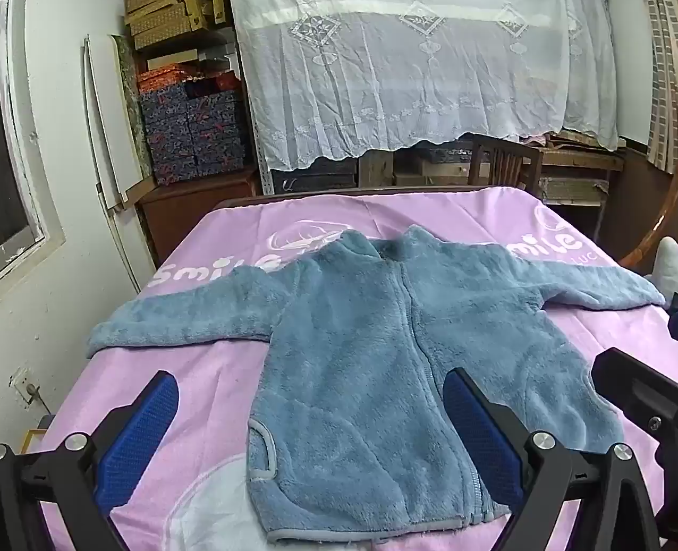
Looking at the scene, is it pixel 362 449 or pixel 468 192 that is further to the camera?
pixel 468 192

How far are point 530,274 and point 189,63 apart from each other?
1.742 m

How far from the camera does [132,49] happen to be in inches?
43.79

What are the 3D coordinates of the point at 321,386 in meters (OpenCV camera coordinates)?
(-0.016, 0.106, 0.300)

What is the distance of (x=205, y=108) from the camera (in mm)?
1317

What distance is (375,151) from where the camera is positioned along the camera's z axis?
4.577 ft

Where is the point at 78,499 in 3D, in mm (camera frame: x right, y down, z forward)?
(-52, 46, 38)

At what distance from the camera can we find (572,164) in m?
1.232

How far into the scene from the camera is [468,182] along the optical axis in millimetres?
1281

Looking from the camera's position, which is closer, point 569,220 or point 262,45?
point 262,45

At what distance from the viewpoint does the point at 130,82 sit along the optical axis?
117.7 centimetres

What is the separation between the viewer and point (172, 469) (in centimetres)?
22.6

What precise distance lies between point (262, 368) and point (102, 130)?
4.571 feet

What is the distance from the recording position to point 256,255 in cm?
57.0

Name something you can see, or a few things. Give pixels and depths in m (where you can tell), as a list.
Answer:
- lace-draped shelf [417, 52]
- pink bed cover [205, 387]: 0.313 m
- blue fleece zip jacket [364, 344]: 0.344 m

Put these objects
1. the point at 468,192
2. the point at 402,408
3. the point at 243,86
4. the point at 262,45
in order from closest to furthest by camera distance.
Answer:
the point at 402,408 < the point at 468,192 < the point at 262,45 < the point at 243,86

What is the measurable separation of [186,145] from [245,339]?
4.613 feet

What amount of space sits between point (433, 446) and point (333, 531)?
105mm
